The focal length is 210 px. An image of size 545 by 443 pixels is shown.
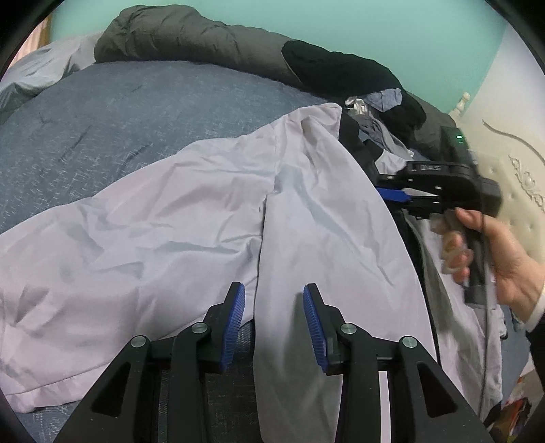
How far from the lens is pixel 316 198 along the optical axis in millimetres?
206

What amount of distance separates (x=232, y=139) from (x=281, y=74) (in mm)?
533

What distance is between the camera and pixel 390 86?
22.34 inches

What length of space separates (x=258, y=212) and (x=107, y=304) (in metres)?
0.140

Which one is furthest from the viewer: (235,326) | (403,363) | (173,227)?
(173,227)

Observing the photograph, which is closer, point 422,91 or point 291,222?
point 291,222

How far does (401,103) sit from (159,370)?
923 millimetres

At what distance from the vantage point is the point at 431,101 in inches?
31.47

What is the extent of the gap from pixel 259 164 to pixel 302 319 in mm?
162

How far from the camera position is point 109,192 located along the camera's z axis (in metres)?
0.141

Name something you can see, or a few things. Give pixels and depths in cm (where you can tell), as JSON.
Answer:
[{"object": "blue bed cover", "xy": [102, 113]}, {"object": "rolled dark grey quilt", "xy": [190, 37]}, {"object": "cream padded headboard", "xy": [517, 163]}, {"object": "light lilac-grey jacket", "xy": [204, 218], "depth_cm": 16.4}, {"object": "black garment", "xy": [340, 72], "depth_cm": 54.9}]

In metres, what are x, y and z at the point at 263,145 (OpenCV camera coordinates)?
(-0.013, -0.106, 0.246)

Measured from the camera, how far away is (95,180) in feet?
0.525

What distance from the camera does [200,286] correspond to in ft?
0.400

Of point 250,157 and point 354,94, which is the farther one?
point 354,94

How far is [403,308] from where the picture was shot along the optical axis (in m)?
0.155

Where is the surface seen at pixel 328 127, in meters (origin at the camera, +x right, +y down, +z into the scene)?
(0.083, -0.158, 0.284)

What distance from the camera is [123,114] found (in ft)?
0.799
